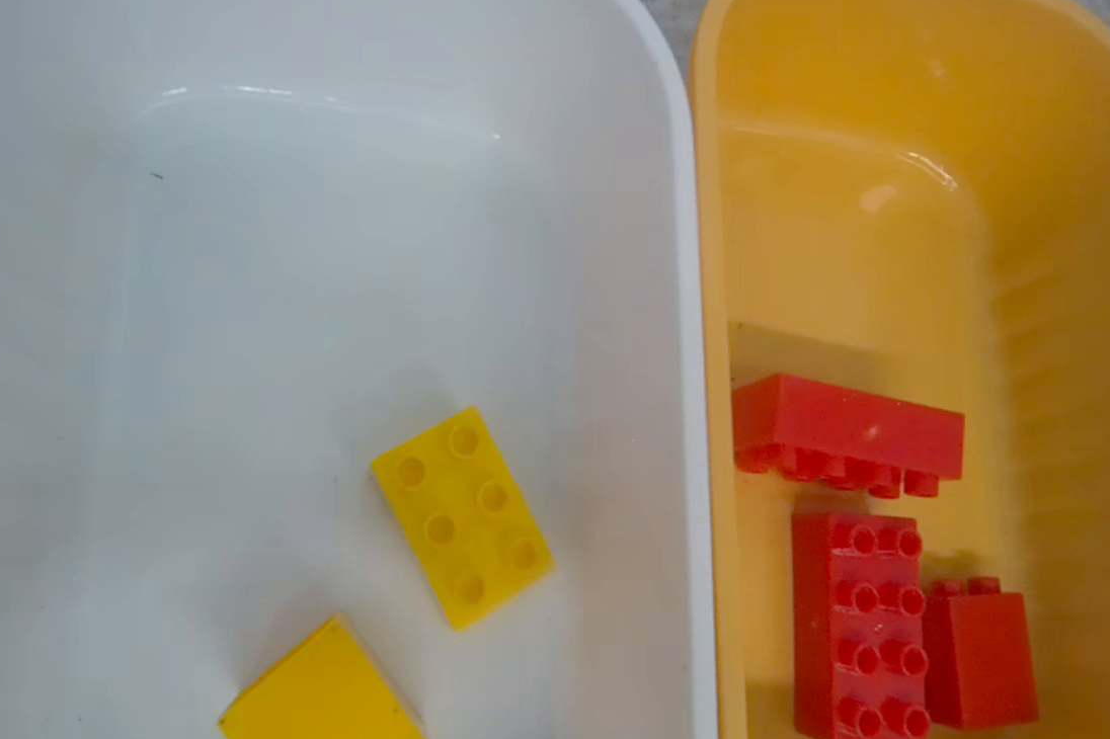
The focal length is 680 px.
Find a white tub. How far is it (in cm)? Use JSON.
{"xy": [278, 184], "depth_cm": 20.1}
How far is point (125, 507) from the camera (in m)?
0.179
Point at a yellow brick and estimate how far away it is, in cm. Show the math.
Position in the image: (446, 479)
Edge pixels: (422, 433), (506, 600)
Size in pixels = √((506 - 422)² + (600 - 433)²) = 187 px
Actual size ≈ 4.6 cm
Distance = focal length · actual size / size in pixels = 680 · 4.6 / 187 = 16.7 cm
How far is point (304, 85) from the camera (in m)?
0.201
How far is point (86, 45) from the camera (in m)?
0.170
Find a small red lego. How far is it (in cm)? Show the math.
Position in the image: (824, 432)
Edge pixels: (836, 488), (855, 391)
Size in pixels = √((855 - 836)² + (488 - 391)²) = 99 px
Actual size ≈ 2.7 cm
Distance = focal length · actual size / size in pixels = 680 · 2.7 / 99 = 18.5 cm
